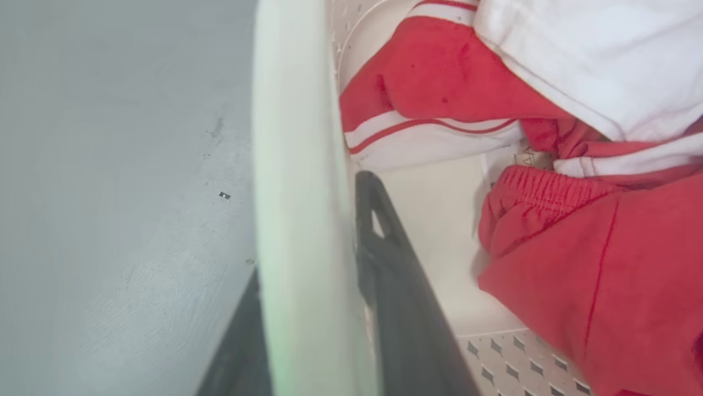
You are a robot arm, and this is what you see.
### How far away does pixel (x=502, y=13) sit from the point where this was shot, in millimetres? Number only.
192

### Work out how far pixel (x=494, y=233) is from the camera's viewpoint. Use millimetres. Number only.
228

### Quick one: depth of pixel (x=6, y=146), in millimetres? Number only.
378

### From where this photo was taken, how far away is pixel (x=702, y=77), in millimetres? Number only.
193

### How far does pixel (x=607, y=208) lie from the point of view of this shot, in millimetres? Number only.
189

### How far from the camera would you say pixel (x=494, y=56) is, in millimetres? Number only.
204

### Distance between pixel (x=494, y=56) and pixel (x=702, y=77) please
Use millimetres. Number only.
101

